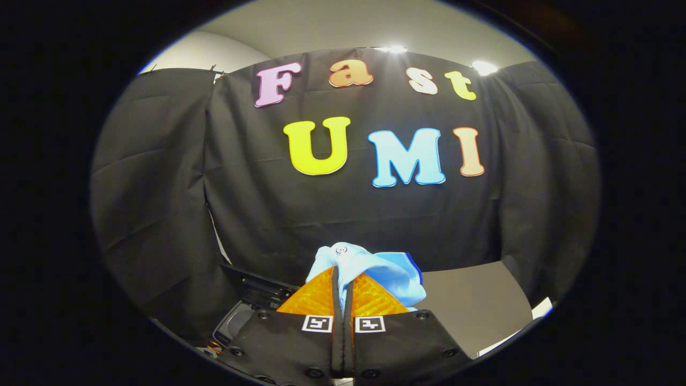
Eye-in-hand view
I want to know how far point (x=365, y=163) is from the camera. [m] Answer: 0.804 meters
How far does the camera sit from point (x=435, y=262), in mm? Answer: 853 millimeters
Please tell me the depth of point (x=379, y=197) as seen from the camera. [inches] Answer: 32.5 inches
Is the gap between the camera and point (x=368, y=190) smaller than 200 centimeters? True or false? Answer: true
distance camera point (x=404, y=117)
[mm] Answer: 723 millimeters
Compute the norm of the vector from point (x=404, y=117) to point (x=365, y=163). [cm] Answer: 33.0 centimeters
